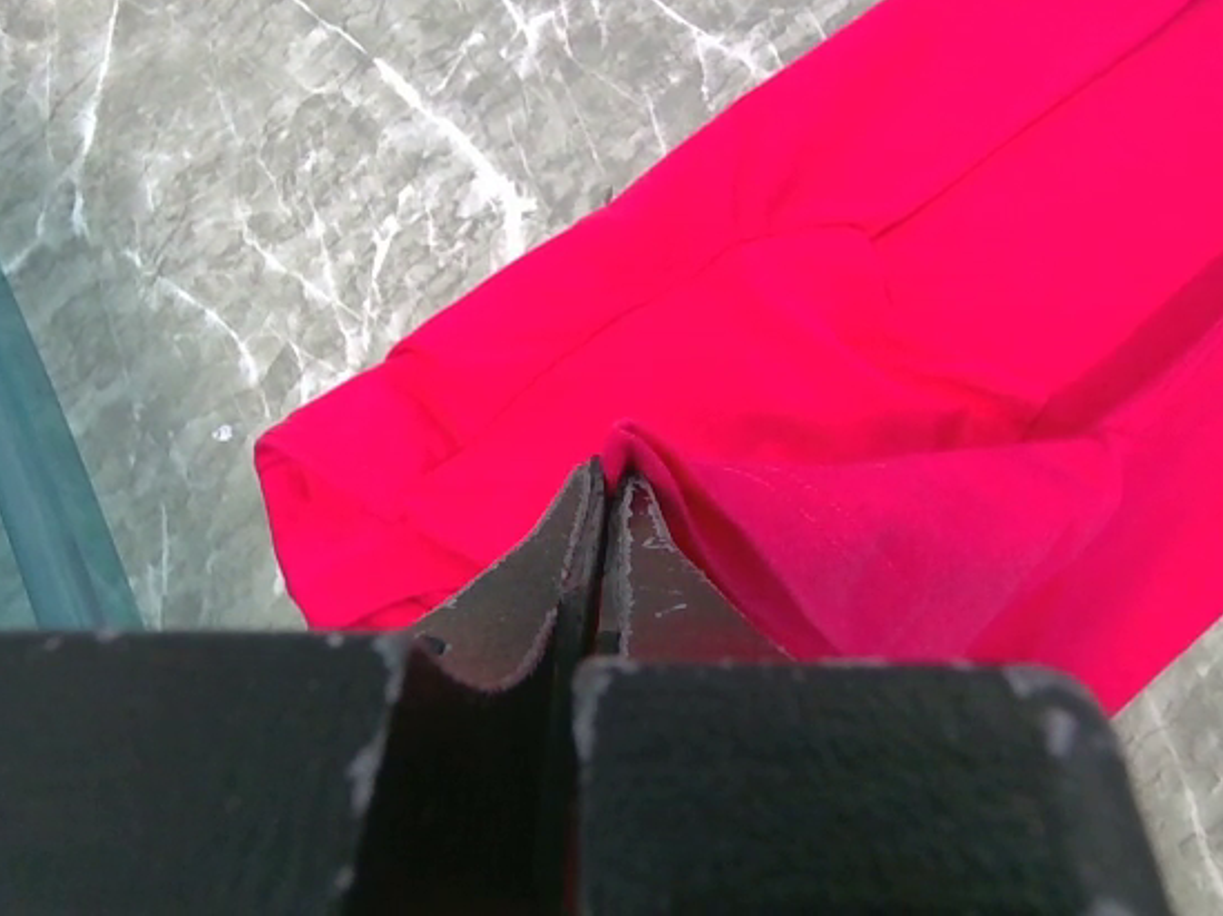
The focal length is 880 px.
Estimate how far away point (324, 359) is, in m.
0.341
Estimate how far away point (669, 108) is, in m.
0.370
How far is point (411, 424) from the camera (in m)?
0.313
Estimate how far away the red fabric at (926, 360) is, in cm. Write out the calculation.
Actual span ≈ 26.4 cm
Endpoints: (742, 99), (1149, 676)
Span in pixels = √((1149 − 742)² + (676 − 99)²) = 706 px
Depth = focal length × actual span / span in pixels = 880 × 26.4 / 706 = 32.9 cm
